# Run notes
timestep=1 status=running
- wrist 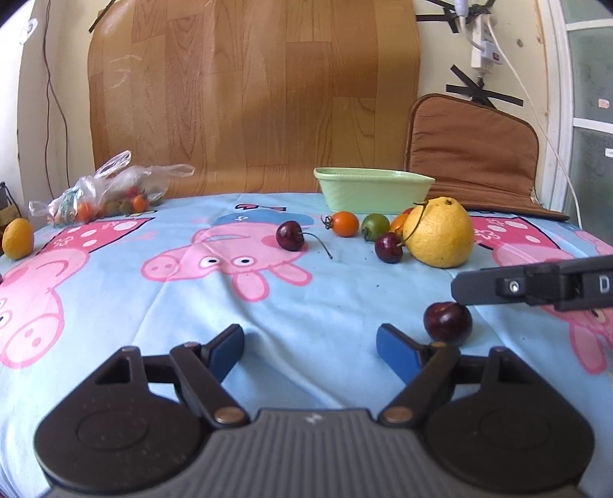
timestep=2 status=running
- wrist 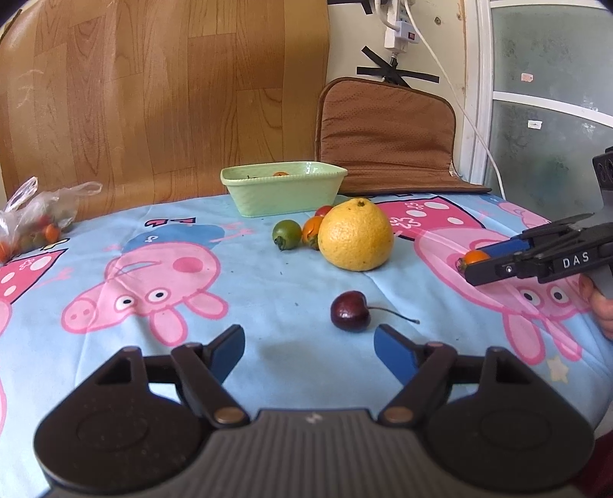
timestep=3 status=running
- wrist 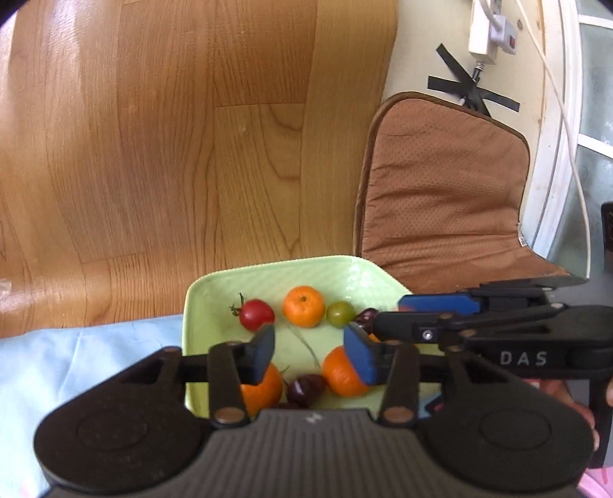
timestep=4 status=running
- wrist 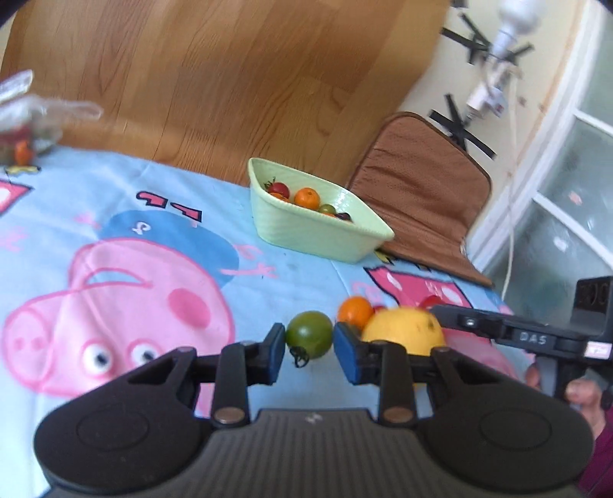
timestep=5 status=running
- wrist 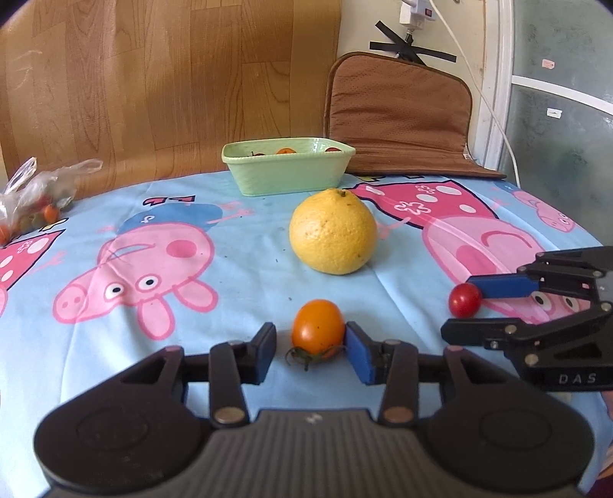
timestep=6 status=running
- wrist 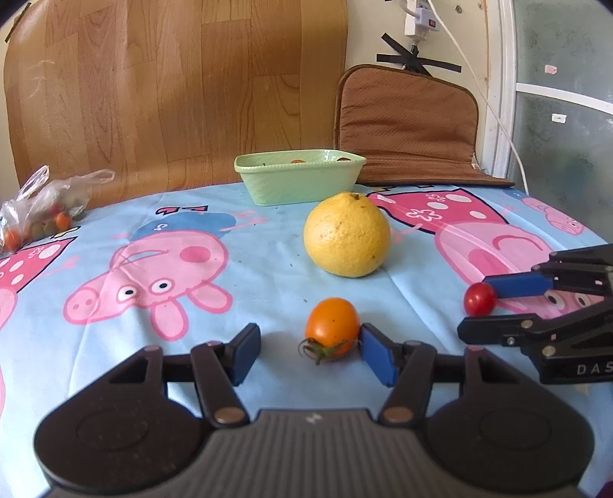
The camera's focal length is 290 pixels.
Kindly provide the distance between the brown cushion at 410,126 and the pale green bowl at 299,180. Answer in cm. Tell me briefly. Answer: approx 36.1 cm
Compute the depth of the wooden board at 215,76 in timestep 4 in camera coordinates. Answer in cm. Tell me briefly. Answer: Around 34.2 cm.
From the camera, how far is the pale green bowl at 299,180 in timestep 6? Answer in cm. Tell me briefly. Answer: 34.2 cm or so.
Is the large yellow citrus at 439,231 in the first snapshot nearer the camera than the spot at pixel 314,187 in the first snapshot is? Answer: yes
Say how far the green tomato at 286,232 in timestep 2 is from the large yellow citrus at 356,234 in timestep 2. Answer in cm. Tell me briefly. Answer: The distance is about 7.9 cm.
